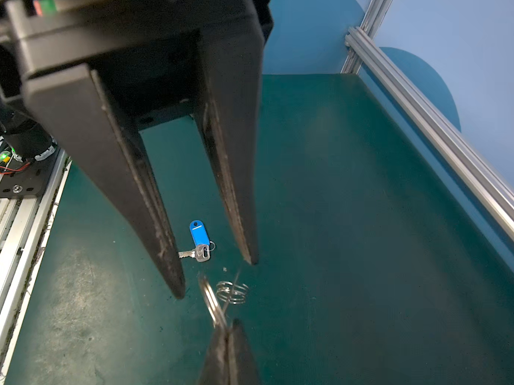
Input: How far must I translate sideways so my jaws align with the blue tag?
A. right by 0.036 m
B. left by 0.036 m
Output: B. left by 0.036 m
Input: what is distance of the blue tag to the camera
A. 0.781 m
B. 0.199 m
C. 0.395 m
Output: C. 0.395 m
